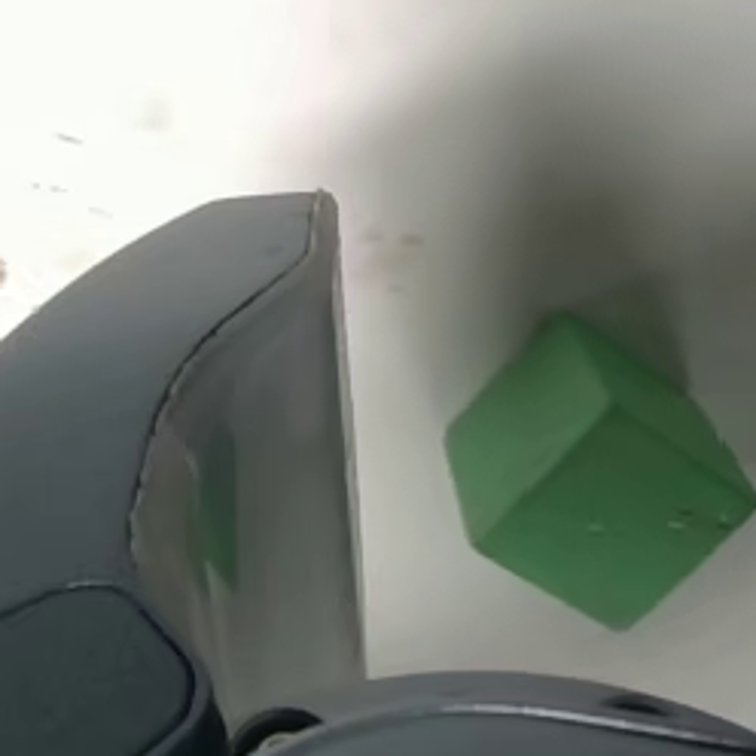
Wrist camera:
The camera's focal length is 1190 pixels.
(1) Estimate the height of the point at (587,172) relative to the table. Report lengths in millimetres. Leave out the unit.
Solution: 0
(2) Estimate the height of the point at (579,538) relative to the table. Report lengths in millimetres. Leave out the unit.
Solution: 41
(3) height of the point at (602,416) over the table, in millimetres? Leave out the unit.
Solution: 39
